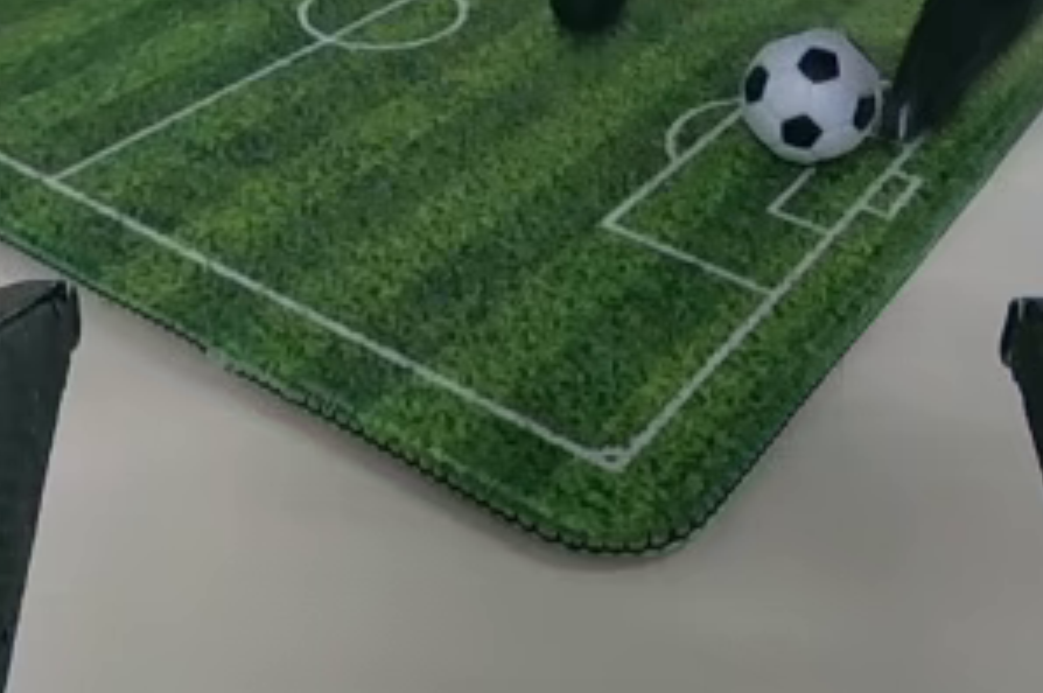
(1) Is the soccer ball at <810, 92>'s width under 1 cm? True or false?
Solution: false
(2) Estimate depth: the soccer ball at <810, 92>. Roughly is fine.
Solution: 9 in
